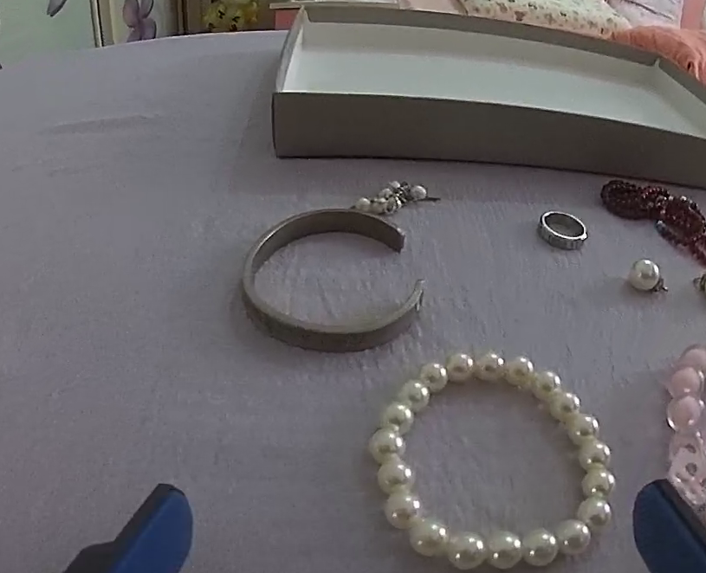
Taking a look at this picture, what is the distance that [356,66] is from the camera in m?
0.36

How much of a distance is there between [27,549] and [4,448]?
0.04 meters

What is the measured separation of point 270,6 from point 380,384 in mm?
1962

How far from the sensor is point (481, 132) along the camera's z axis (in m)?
0.25

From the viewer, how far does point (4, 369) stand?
0.519 feet

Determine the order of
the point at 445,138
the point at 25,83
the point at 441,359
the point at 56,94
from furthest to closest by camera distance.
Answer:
1. the point at 25,83
2. the point at 56,94
3. the point at 445,138
4. the point at 441,359

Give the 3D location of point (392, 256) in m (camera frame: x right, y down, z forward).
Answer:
(0.015, -0.012, 0.204)

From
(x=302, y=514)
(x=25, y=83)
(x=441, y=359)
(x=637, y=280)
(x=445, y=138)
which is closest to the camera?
(x=302, y=514)

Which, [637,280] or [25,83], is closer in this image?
[637,280]

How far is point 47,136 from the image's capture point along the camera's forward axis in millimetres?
293

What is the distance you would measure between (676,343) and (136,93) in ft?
1.16

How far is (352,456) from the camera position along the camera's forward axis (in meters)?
0.14

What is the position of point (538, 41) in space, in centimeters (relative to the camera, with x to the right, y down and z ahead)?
(15.4, -21.8, 41.0)

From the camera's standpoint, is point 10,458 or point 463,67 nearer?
point 10,458

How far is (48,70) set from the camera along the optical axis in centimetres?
40.3

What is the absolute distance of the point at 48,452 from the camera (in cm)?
13.6

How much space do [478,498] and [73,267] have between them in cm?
17.5

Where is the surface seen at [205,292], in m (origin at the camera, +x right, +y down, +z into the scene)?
(-0.053, 0.001, 0.188)

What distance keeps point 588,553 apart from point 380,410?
72mm

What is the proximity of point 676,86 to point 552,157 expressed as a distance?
243mm

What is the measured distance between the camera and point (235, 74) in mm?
356

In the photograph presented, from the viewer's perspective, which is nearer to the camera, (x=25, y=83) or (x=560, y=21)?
(x=25, y=83)

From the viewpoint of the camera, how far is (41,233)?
0.708ft
